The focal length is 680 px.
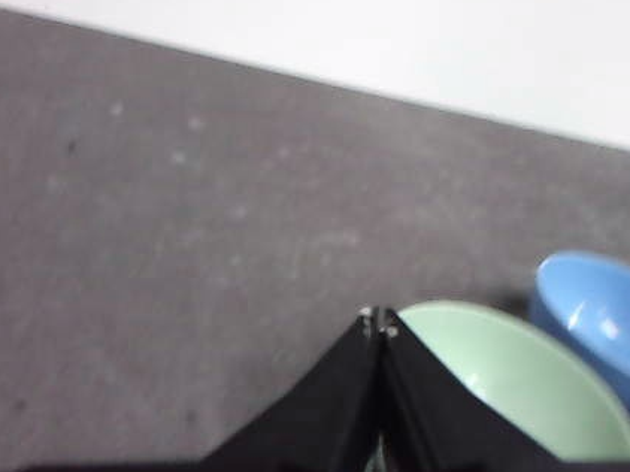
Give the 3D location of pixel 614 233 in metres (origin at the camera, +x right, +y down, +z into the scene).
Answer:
(0.316, -0.002, 0.694)

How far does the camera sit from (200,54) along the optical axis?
779mm

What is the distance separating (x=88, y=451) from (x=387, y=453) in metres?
0.225

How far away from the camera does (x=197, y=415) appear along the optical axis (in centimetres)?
33.5

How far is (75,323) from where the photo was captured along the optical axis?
0.365 meters

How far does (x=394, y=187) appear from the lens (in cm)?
62.8

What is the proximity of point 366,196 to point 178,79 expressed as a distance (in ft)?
0.793

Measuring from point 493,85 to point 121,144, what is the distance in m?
0.526

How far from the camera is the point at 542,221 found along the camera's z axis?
665 mm

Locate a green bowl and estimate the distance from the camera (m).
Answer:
[532, 381], 0.376 m

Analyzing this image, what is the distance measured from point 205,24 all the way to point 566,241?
0.454 meters

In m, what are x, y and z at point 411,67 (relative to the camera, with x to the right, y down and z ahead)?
(0.121, -0.213, 0.840)

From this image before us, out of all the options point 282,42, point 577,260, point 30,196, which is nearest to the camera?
point 30,196

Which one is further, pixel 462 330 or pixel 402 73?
pixel 402 73

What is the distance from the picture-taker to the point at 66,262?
404 mm

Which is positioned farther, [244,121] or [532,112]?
[532,112]

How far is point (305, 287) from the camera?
449 mm

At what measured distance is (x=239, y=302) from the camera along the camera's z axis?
41.8 centimetres
